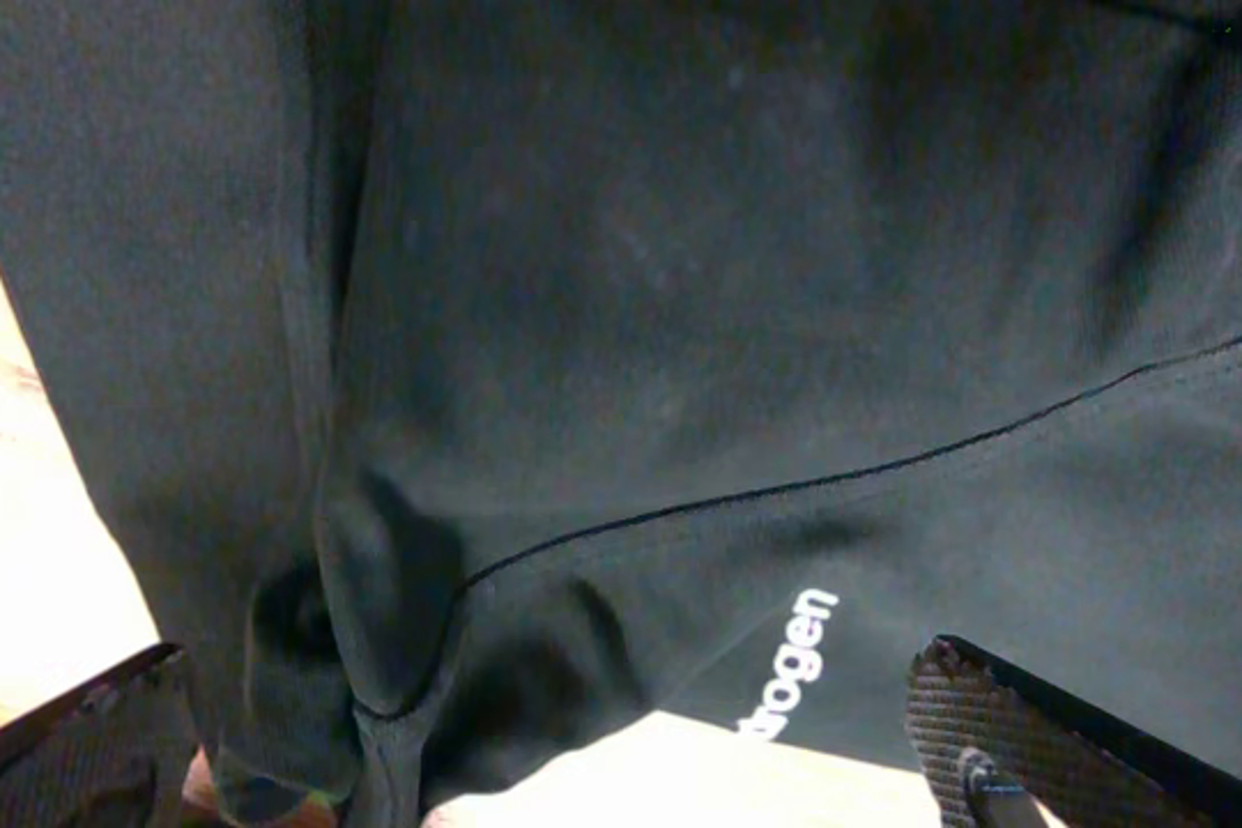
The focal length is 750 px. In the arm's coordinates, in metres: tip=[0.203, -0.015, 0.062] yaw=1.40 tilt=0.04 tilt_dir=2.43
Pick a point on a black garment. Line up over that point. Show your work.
Black garment: at (592, 323)
Spot straight below the gripper: (545, 454)
Error right in the picture ≈ 0.010 m
Error up in the picture ≈ 0.026 m
Picture right, in the arm's axes = (cos(yaw), sin(yaw)) = (cos(1.40), sin(1.40)) = (0.170, 0.985)
Picture up, in the arm's axes = (-sin(yaw), cos(yaw)) = (-0.985, 0.170)
Move = error right * picture right + error up * picture up = 0.010 * (0.170, 0.985) + 0.026 * (-0.985, 0.170) = (-0.024, 0.014) m
New position = tip + move = (0.203, -0.015) + (-0.024, 0.014) = (0.179, -0.001) m
Distance to move = sqrt((-0.024)^2 + 0.014^2) = 0.028 m
Lined up before moving (within 0.02 m)? 0.028 >= 0.02, so no
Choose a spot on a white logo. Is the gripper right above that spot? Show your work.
White logo: at (796, 658)
Spot straight below the gripper: (545, 454)
Error right in the picture ≈ 0.060 m
Error up in the picture ≈ -0.054 m
Picture right, in the arm's axes = (cos(yaw), sin(yaw)) = (cos(1.40), sin(1.40)) = (0.170, 0.985)
Picture up, in the arm's axes = (-sin(yaw), cos(yaw)) = (-0.985, 0.170)
Move = error right * picture right + error up * picture up = 0.060 * (0.170, 0.985) + (-0.054) * (-0.985, 0.170) = (0.063, 0.050) m
New position = tip + move = (0.203, -0.015) + (0.063, 0.050) = (0.266, 0.035) m
Distance to move = sqrt(0.063^2 + 0.050^2) = 0.080 m
Lined up (within 0.02 m)? 0.080 >= 0.02, so no
